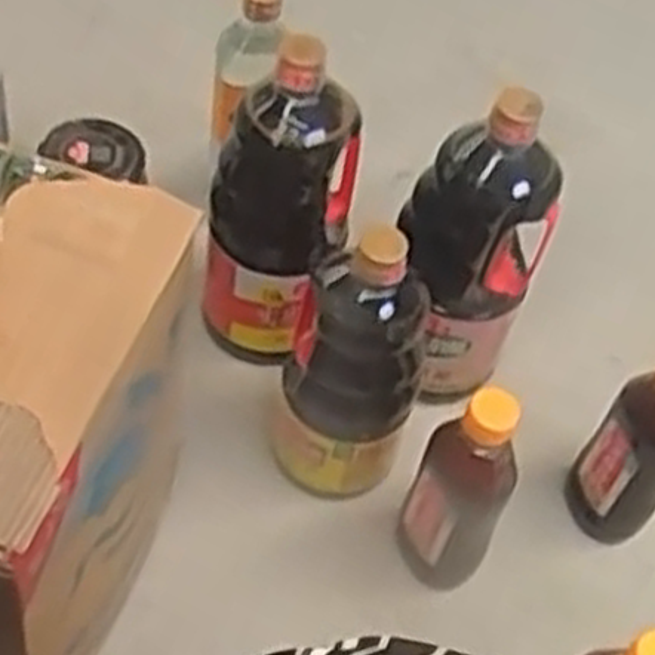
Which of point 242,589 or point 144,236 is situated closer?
point 144,236

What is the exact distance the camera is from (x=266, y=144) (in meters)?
0.851

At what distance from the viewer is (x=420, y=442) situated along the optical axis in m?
1.002

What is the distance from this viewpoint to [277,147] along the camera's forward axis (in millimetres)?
848

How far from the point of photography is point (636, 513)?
34.83 inches

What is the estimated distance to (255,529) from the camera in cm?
94.2

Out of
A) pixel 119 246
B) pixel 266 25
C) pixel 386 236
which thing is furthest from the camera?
pixel 266 25

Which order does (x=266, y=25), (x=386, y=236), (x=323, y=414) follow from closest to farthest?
(x=386, y=236) < (x=323, y=414) < (x=266, y=25)

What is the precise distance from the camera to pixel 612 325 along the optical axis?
41.75 inches

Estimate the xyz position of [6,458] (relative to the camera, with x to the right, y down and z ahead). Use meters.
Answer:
(-0.160, 0.065, 0.578)

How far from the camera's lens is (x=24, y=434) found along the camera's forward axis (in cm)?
58.9

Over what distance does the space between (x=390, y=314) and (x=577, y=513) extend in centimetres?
24.8

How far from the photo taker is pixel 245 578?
927 mm

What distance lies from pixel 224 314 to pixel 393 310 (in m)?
0.205

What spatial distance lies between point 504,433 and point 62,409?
30.0cm

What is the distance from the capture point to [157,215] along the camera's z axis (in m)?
0.682

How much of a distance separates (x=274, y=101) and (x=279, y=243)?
0.396ft

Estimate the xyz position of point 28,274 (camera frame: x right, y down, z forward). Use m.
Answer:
(-0.166, -0.029, 0.649)

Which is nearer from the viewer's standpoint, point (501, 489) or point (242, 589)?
point (501, 489)

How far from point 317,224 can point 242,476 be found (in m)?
0.216

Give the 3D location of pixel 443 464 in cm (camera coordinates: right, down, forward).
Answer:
(8.0, 9.5, 81.3)

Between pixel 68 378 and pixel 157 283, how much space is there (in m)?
0.080
